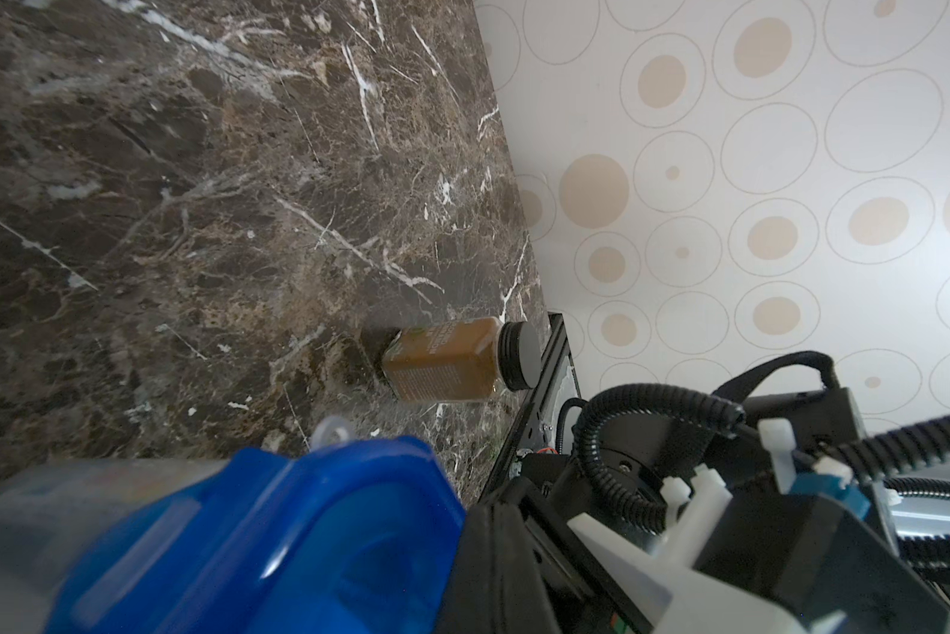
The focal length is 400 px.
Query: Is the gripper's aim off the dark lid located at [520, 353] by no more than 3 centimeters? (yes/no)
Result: no
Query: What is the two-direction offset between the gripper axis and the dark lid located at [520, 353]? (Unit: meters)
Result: To center the dark lid located at [520, 353] on the tool axis, the gripper moves 0.020 meters to the right and 0.053 meters down.
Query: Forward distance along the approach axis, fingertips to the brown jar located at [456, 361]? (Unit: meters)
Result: I'd say 0.156 meters.
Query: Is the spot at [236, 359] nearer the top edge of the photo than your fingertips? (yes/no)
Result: Yes.
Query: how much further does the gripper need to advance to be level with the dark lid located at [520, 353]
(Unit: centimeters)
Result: Around 14.8 centimeters to go.
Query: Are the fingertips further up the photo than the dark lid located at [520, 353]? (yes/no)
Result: No.
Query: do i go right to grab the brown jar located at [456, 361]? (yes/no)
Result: no
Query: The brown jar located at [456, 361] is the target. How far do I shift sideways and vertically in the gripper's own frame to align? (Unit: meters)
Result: Shift 0.021 meters to the left and 0.064 meters down.
